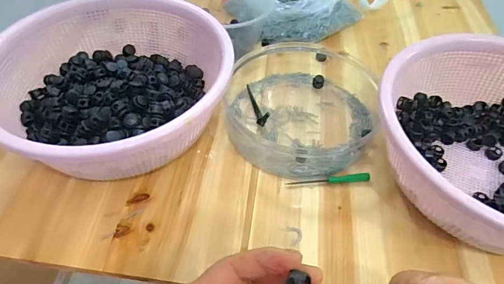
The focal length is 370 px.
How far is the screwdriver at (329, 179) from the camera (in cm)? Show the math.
Edge pixels: (285, 184), (370, 176)
Actual size parallel to the image plane ≈ 10.0 cm
Size in the image = √((370 - 285)² + (184 - 176)²) = 85 px
Depth = focal length × actual size / size in the image = 370 × 10.0 / 85 = 43.5 cm
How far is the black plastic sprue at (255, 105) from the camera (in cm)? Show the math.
Edge pixels: (248, 84), (261, 126)
Actual size parallel to the image plane ≈ 5.9 cm
Size in the image = √((261 - 248)² + (126 - 84)²) = 44 px
Depth = focal length × actual size / size in the image = 370 × 5.9 / 44 = 49.6 cm
